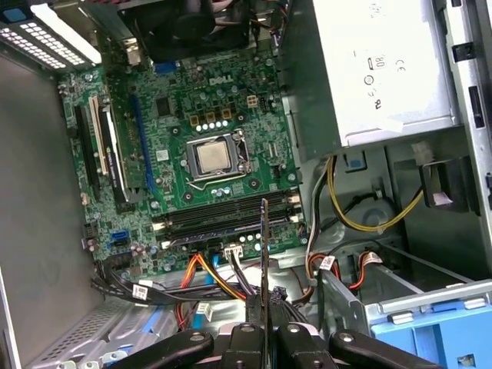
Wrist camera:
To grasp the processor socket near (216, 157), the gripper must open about 47 mm.
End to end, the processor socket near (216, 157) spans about 68 mm.
